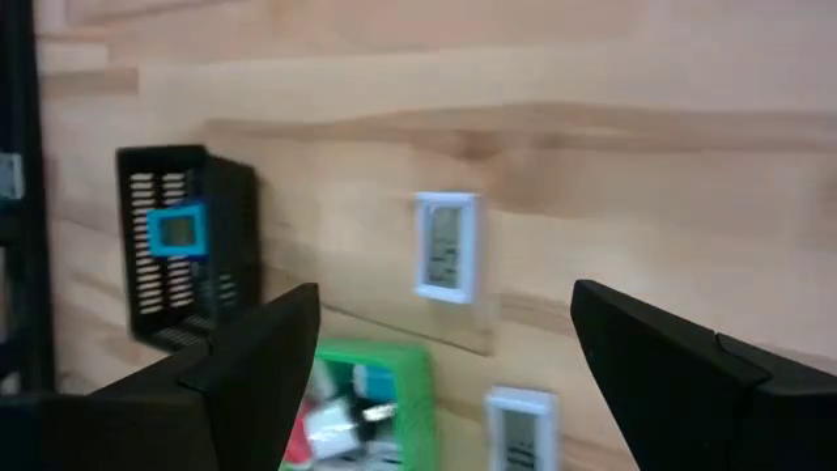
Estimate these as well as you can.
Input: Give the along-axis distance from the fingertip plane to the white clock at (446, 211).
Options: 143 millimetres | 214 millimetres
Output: 143 millimetres
